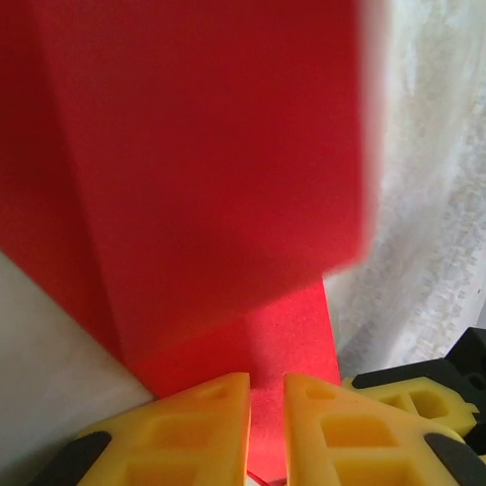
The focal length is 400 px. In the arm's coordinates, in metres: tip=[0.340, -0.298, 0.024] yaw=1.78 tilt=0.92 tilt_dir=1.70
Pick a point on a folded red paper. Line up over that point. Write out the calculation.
Folded red paper: at (199, 152)
Where the gripper would land: (267, 391)
Offset right in the picture ≈ -0.011 m
Offset up in the picture ≈ 0.059 m
Picture right, in the arm's axes = (cos(yaw), sin(yaw)) = (cos(1.78), sin(1.78)) = (-0.208, 0.978)
Picture up, in the arm's axes = (-sin(yaw), cos(yaw)) = (-0.978, -0.208)
Move = offset right * picture right + offset up * picture up = -0.011 * (-0.208, 0.978) + 0.059 * (-0.978, -0.208) = (-0.055, -0.023) m
New position = tip + move = (0.340, -0.298) + (-0.055, -0.023) = (0.285, -0.321) m
Distance to move = sqrt((-0.055)^2 + (-0.023)^2) = 0.060 m
Lined up before moving (within 0.02 m)? 0.060 >= 0.02, so no
